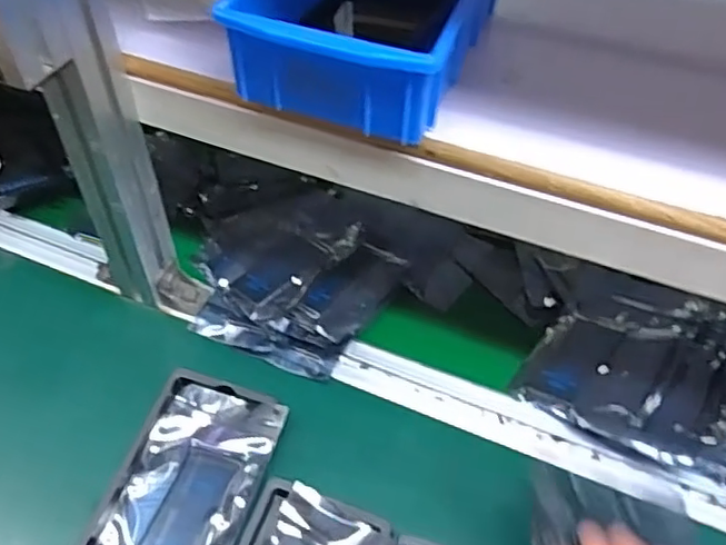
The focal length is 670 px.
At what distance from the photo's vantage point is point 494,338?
0.592m

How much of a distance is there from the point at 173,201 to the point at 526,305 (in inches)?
13.78

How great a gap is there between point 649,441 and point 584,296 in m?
0.133

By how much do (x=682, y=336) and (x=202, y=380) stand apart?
374 mm

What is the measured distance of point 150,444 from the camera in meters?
0.500

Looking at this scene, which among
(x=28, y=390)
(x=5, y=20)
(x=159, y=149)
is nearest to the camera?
(x=5, y=20)

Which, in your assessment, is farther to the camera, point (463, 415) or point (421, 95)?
point (463, 415)

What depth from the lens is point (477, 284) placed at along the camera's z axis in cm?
61.7

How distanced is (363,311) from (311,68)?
0.252m

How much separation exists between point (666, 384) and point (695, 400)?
0.022 metres

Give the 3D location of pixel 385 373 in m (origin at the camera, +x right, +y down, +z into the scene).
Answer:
(0.018, 0.083, 0.563)

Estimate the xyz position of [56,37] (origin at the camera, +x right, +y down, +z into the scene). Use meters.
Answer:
(-0.177, -0.136, 0.375)

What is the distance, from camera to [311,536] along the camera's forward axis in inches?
18.15

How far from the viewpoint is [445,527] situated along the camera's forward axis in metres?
0.493

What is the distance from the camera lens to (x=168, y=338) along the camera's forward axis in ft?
1.867

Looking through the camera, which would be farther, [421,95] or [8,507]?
[8,507]

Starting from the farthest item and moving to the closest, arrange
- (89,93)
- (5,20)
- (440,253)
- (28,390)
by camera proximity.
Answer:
(440,253) > (28,390) > (89,93) > (5,20)

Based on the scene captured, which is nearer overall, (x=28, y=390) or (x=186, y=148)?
(x=28, y=390)

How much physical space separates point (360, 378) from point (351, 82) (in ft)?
0.858

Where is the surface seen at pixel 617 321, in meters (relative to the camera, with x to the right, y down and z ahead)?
(0.206, 0.039, 0.559)

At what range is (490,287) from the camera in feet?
2.022

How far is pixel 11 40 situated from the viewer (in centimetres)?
35.0

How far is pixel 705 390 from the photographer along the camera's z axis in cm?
51.7
